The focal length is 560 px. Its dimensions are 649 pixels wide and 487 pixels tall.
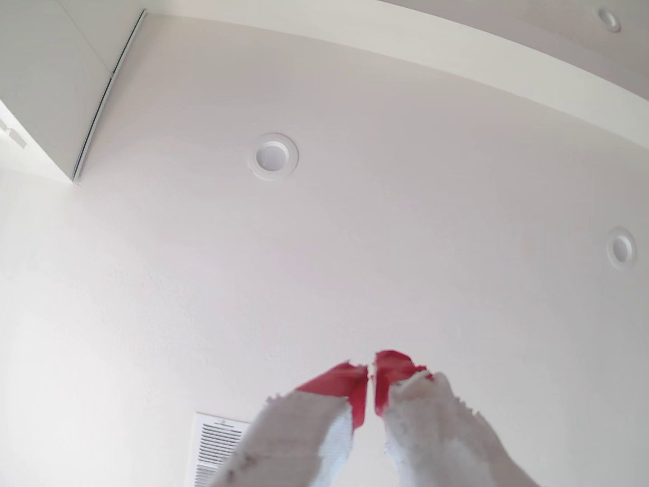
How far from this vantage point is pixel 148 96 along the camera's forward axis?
2.014ft

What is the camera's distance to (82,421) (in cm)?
52.4

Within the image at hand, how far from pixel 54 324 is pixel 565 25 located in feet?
2.55

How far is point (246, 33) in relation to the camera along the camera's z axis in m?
0.64

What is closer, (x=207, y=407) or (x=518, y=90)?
(x=207, y=407)

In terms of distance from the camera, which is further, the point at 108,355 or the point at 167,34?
the point at 167,34

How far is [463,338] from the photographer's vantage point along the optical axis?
22.31 inches

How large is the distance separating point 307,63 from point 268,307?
0.29m

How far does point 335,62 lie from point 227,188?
203 millimetres

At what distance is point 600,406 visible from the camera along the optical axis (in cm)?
55.5

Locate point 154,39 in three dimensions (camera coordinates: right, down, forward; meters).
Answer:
(-0.215, -0.261, 0.636)

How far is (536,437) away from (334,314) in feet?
0.88

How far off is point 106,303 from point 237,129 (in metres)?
0.24

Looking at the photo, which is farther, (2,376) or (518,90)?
(518,90)

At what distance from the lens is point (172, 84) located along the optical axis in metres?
0.62

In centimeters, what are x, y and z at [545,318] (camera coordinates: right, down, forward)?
(24.7, 8.3, 57.6)

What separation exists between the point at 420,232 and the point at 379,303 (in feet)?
0.29

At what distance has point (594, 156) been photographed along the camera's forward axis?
62.9 cm

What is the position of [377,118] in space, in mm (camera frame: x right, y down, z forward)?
(61, -142, 621)

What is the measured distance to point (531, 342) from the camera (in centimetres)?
56.9

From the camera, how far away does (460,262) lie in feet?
1.92
